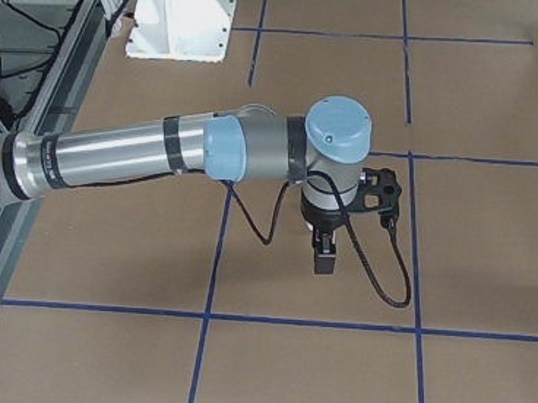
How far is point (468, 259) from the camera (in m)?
1.093
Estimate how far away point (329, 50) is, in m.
1.443
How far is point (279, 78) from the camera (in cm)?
138.2
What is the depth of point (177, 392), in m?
0.948
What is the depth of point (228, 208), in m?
1.150
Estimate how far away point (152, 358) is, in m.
0.979
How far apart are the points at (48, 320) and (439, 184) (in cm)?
83.5
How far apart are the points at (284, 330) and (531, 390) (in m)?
0.450
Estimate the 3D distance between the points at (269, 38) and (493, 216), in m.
0.743
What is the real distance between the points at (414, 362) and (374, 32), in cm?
88.3
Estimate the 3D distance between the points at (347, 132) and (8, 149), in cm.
45.2
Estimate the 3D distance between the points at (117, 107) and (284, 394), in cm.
78.5
